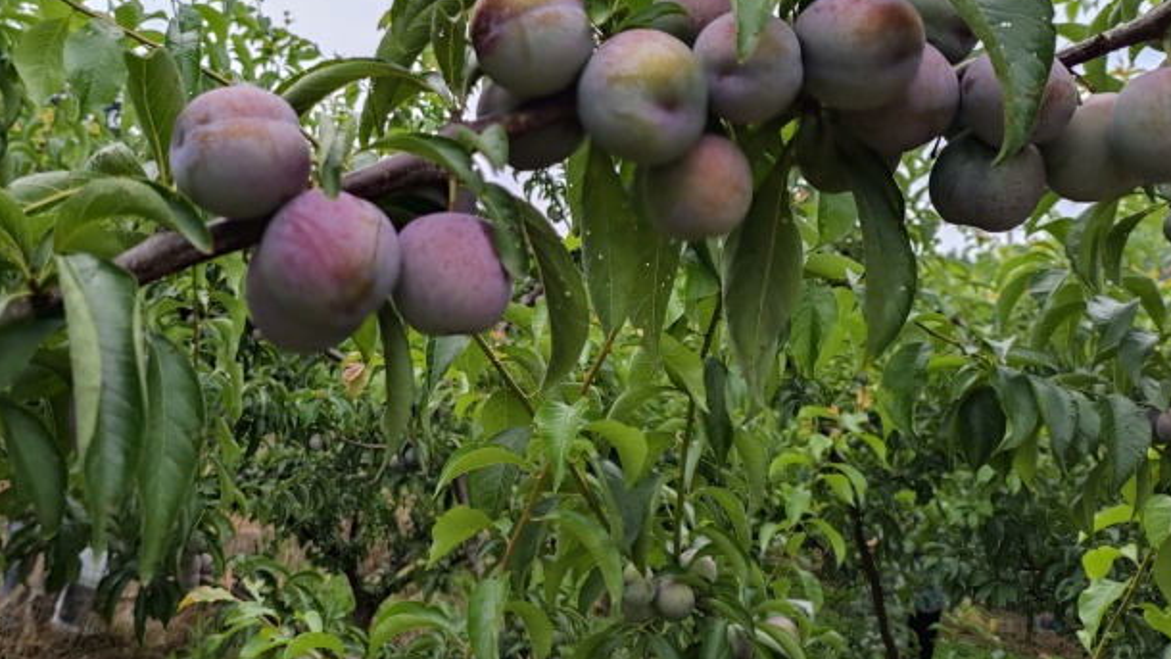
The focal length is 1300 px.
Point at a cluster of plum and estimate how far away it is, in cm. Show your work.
Position in the image: (327, 233)
Edges: (173, 133), (484, 329)
Size in the image = √((484 - 173)² + (329 - 133)²) = 368 px
True size ≈ 12.0 cm
Distance from the camera = focal length · true size / size in the image = 1300 · 12.0 / 368 = 42.4 cm
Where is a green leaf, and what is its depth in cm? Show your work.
Position in the image: (106, 377)
Edges: (98, 258), (102, 546)
Size in the image = √((102 - 98)² + (546 - 258)²) = 288 px
True size ≈ 8.2 cm
Distance from the camera = focal length · true size / size in the image = 1300 · 8.2 / 288 = 37.0 cm
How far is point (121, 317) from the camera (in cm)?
37.5
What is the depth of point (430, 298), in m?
0.436
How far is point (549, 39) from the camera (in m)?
0.460
